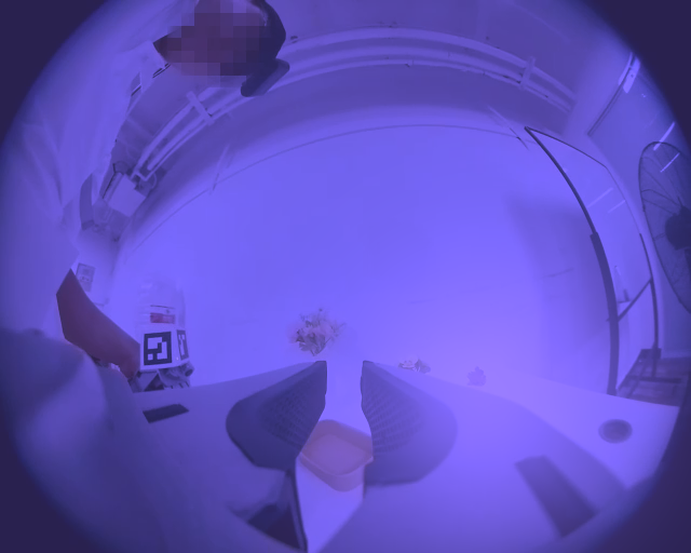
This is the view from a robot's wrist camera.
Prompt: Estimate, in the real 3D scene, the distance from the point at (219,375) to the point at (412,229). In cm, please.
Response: 114.8

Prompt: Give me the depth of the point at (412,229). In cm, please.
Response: 64.1

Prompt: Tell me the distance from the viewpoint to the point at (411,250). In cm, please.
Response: 62.1

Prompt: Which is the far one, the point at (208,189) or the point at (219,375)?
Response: point at (208,189)

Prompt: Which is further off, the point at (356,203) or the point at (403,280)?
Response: point at (356,203)

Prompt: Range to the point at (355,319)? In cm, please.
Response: 59.4

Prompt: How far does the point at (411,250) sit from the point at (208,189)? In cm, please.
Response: 161.8

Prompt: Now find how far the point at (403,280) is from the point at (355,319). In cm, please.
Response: 23.1

